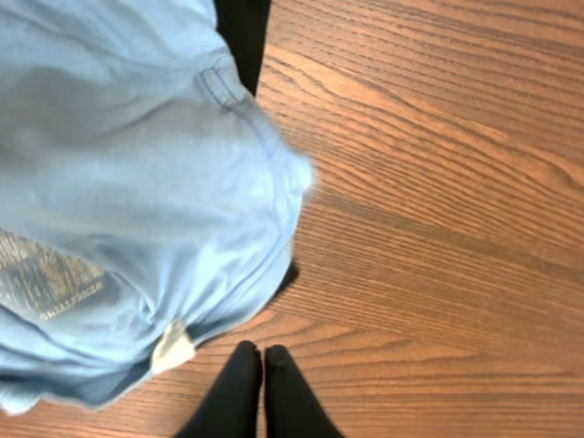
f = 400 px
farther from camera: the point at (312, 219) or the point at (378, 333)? the point at (378, 333)
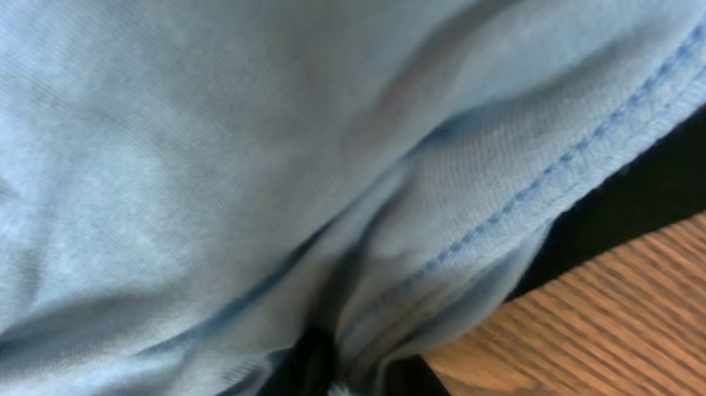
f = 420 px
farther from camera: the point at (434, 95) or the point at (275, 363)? the point at (275, 363)
